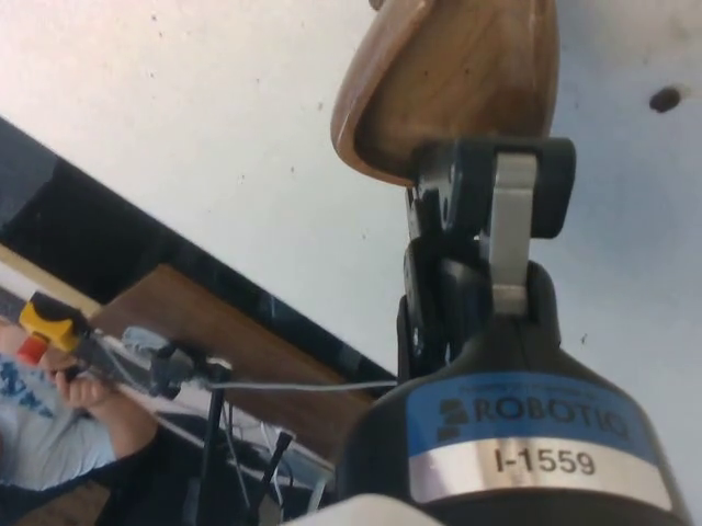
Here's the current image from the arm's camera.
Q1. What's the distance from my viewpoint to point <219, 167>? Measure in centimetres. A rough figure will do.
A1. Approx. 44 centimetres.

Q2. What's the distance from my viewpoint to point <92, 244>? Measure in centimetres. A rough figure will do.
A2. Approx. 126 centimetres.

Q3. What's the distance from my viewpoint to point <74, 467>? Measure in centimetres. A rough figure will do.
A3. Approx. 163 centimetres.

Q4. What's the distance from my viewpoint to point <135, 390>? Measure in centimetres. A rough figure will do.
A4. Approx. 140 centimetres.

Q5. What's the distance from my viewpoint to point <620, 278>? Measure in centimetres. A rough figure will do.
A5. Approx. 37 centimetres.

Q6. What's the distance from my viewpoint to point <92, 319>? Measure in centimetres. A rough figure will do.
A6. Approx. 104 centimetres.

